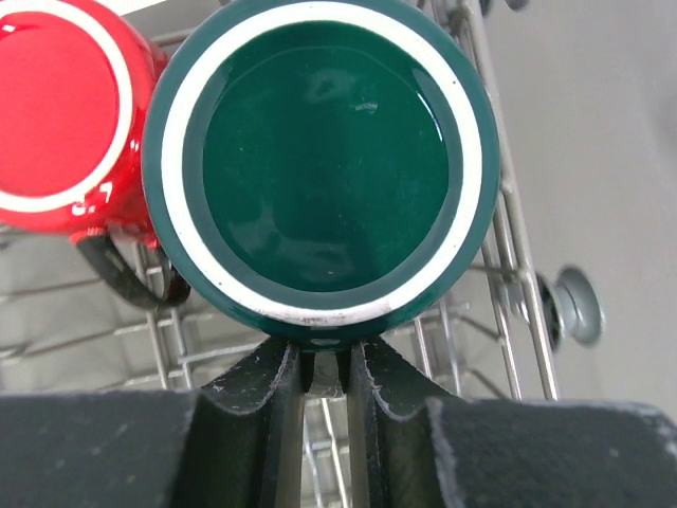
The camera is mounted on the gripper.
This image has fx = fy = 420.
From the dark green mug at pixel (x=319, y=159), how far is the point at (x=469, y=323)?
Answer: 152 mm
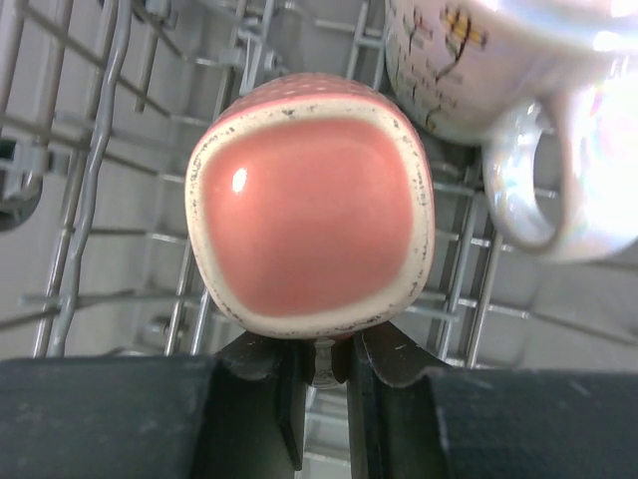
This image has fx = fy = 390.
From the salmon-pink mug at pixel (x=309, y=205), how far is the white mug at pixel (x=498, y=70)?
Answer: 55 mm
